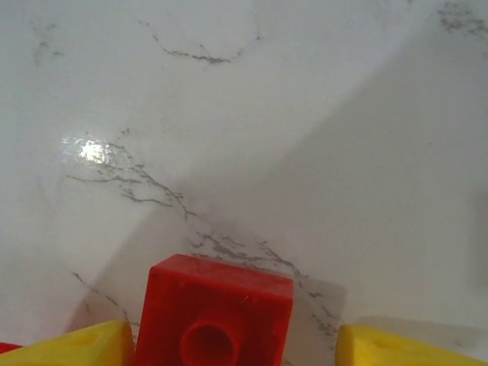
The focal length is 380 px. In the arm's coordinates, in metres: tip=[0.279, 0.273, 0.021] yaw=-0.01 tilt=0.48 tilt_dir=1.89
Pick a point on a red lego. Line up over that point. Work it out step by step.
Red lego: at (215, 319)
Where the gripper would land: (235, 343)
Error right in the picture ≈ -0.002 m
Error up in the picture ≈ 0.009 m
Picture right, in the arm's axes = (cos(yaw), sin(yaw)) = (cos(-0.01), sin(-0.01)) = (1.000, -0.010)
Picture up, in the arm's axes = (-sin(yaw), cos(yaw)) = (0.010, 1.000)
Move = error right × picture right + error up × picture up = -0.002 × (1.000, -0.010) + 0.009 × (0.010, 1.000) = (-0.002, 0.009) m
New position = tip + move = (0.279, 0.273) + (-0.002, 0.009) = (0.277, 0.282) m
Length of the move = √((-0.002)² + 0.009²) = 0.009 m
Lined up before the move (within 0.02 m)? 0.009 < 0.02, so yes
